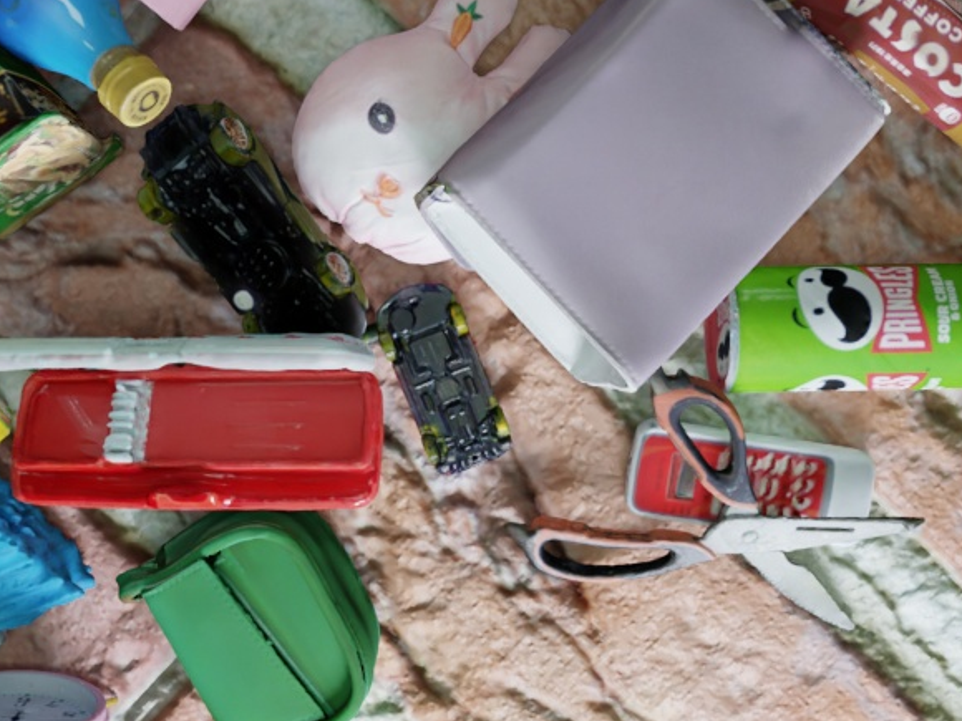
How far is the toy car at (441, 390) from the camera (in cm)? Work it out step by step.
Endpoints: (405, 287), (477, 464)
Physical size ≈ 10.4 cm
Size in the image = √((477 - 405)² + (464 - 287)²) = 191 px
Focal length ≈ 1520 px
Distance from the camera = focal length · physical size / size in the image = 1520 · 10.4 / 191 = 82.8 cm
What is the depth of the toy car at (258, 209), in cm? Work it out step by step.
Endpoints: (175, 108), (356, 337)
Physical size ≈ 15.5 cm
Size in the image = √((356 - 175)² + (337 - 108)²) = 292 px
Distance from the camera = focal length · physical size / size in the image = 1520 · 15.5 / 292 = 80.7 cm
